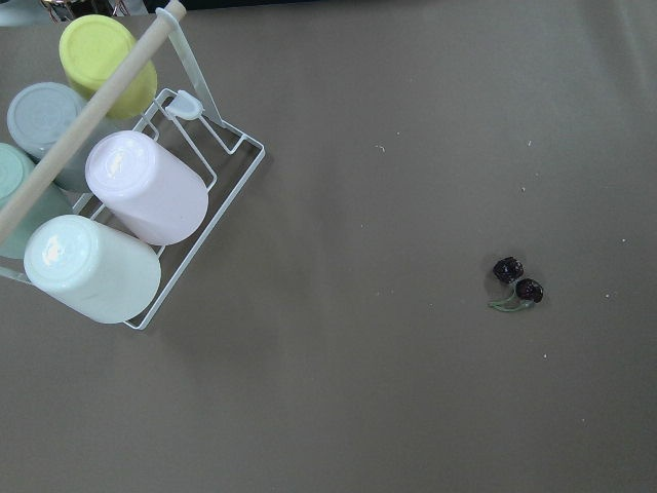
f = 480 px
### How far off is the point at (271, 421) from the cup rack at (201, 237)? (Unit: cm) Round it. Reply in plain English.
Best guess: 20 cm.

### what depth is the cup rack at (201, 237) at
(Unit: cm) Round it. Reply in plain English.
Close to 50 cm.

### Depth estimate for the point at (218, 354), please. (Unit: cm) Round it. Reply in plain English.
Depth: 47 cm.

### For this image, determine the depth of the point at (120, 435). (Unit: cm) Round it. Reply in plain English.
Approximately 46 cm.

